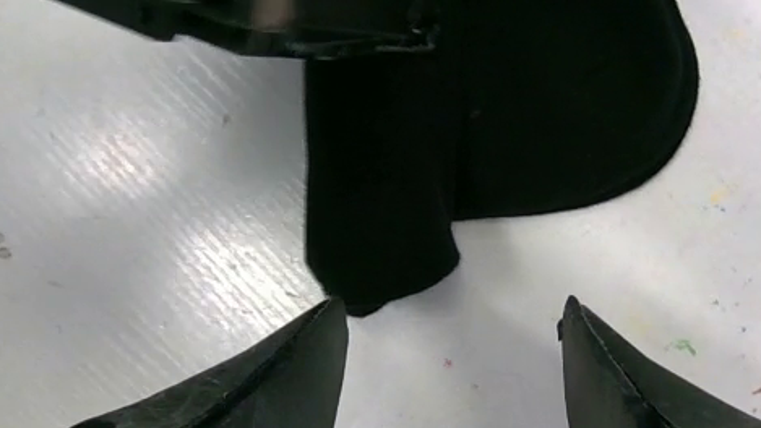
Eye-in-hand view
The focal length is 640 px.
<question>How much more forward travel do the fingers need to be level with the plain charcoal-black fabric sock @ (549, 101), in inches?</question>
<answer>3.5</answer>
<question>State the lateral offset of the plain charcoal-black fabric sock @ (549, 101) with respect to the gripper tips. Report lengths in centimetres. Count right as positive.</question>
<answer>2.9</answer>
